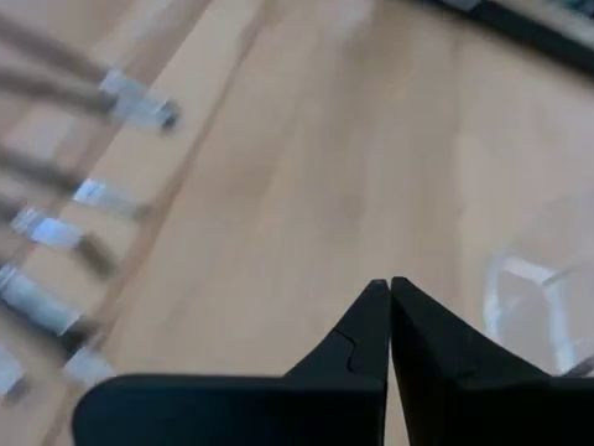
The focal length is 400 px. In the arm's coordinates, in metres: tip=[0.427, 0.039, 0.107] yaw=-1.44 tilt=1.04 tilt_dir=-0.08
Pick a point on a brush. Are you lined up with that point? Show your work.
Brush: at (42, 228)
Going straight down, the gripper lands at: (295, 391)
Offset right in the picture ≈ -0.129 m
Offset up in the picture ≈ 0.061 m
Picture right, in the arm's axes = (cos(yaw), sin(yaw)) = (cos(-1.44), sin(-1.44)) = (0.130, -0.991)
Picture up, in the arm's axes = (-sin(yaw), cos(yaw)) = (0.991, 0.130)
Move = offset right × picture right + offset up × picture up = -0.129 × (0.130, -0.991) + 0.061 × (0.991, 0.130) = (0.044, 0.136) m
New position = tip + move = (0.427, 0.039) + (0.044, 0.136) = (0.471, 0.175) m
Distance to move = √(0.044² + 0.136²) = 0.143 m
Lined up (within 0.02 m)? 0.143 ≥ 0.02, so no
